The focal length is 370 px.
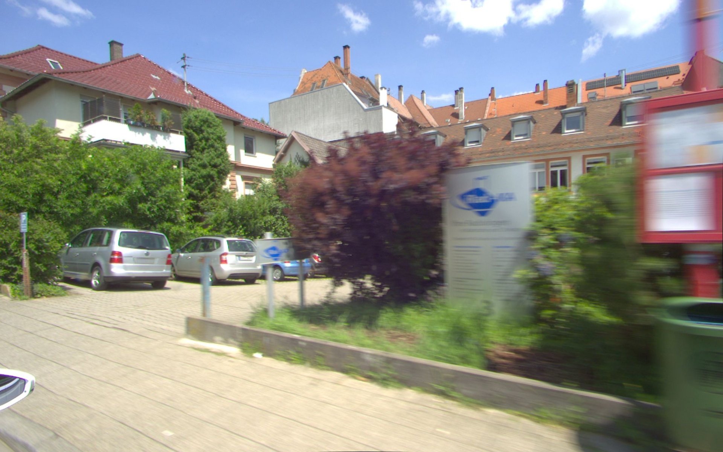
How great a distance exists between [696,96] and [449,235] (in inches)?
117

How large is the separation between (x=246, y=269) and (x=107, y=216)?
5299 mm

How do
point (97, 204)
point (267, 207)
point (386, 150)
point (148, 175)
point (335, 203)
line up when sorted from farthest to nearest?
point (267, 207) > point (148, 175) > point (97, 204) > point (335, 203) > point (386, 150)

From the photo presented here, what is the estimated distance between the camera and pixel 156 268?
1012cm

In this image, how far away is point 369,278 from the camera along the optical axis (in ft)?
18.2

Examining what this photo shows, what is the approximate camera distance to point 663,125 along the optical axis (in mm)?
1983

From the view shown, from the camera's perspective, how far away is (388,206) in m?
4.24

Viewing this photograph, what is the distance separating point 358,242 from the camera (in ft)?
15.5

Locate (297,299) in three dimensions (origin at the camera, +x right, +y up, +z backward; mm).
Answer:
(-1565, -1561, -8986)

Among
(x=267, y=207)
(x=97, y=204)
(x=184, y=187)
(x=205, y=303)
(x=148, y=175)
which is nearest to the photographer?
(x=205, y=303)

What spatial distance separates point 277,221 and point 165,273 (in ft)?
32.1

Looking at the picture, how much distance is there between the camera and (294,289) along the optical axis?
1178cm

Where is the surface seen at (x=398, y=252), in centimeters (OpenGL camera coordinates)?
(51, -27, -518)

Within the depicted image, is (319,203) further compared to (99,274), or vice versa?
(99,274)

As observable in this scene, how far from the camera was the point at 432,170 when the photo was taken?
13.7 feet

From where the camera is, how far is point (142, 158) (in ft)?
43.7

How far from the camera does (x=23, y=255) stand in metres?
8.26

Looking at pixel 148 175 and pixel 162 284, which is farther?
pixel 148 175

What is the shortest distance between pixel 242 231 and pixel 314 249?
1419 centimetres

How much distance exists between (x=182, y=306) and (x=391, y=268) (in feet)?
15.4

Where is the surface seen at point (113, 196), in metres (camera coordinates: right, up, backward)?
(-8.36, 1.20, -12.47)

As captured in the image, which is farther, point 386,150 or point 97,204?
point 97,204

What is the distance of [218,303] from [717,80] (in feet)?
26.3
